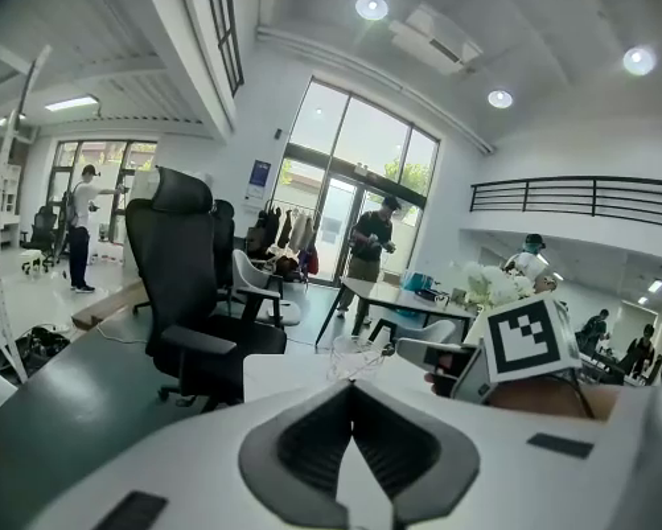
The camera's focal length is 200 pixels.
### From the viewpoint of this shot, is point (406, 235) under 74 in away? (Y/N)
N

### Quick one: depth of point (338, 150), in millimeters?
3918

